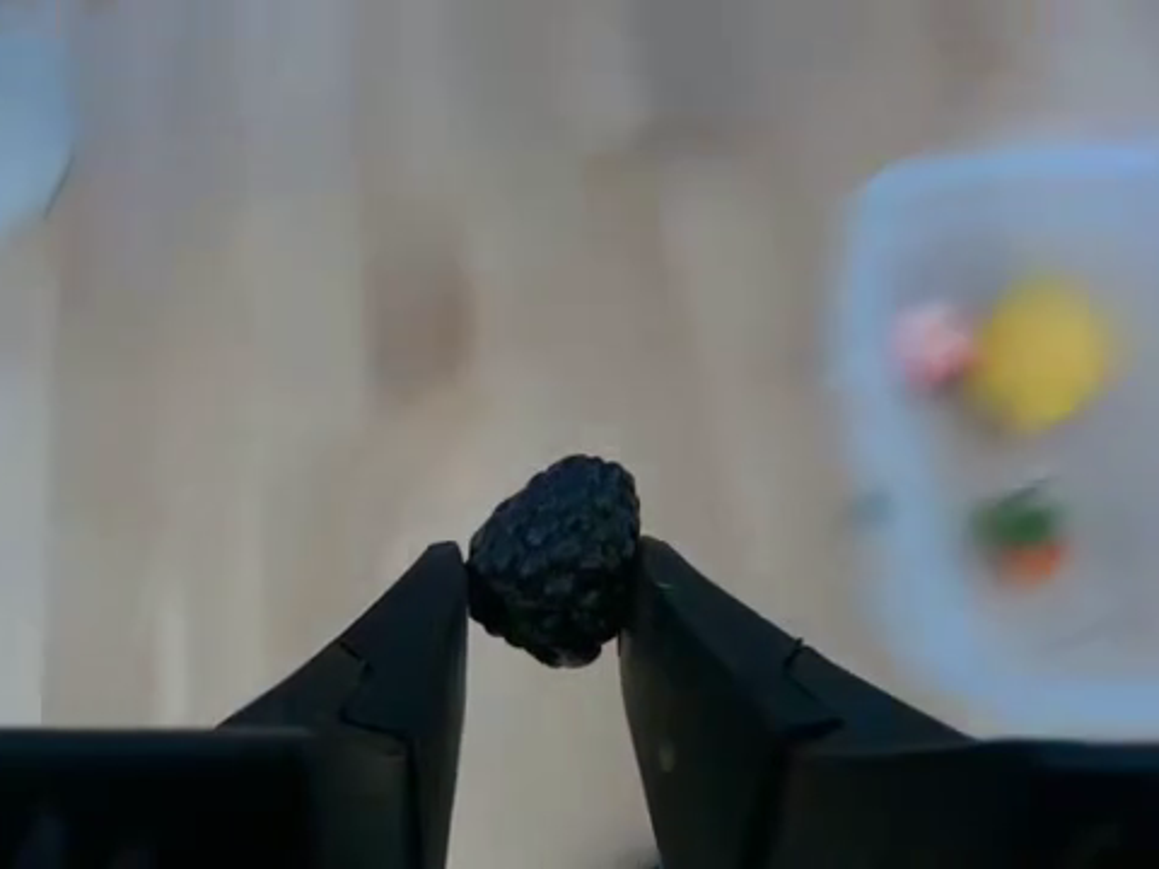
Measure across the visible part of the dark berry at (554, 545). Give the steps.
True size ≈ 2.7 cm
Opposite edges: (554, 464), (554, 665)
Apparent size = 665 - 464 = 201 px
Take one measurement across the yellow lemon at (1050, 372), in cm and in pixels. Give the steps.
True size ≈ 4.4 cm
Opposite edges: (993, 315), (1082, 404)
Apparent size = √((1082 - 993)² + (404 - 315)²) = 126 px
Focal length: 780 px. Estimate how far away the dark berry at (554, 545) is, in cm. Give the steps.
Distance = focal length · true size / apparent size = 780 · 2.7 / 201 = 10.5 cm
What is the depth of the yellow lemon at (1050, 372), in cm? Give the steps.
Distance = focal length · true size / apparent size = 780 · 4.4 / 126 = 27.2 cm
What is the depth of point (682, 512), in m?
0.320
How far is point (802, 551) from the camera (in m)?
0.311
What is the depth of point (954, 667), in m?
0.292
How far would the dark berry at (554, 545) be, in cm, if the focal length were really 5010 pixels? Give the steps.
Distance = focal length · true size / apparent size = 5010 · 2.7 / 201 = 67.3 cm
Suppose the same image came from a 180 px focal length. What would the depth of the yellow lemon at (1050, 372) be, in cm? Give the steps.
Distance = focal length · true size / apparent size = 180 · 4.4 / 126 = 6.3 cm
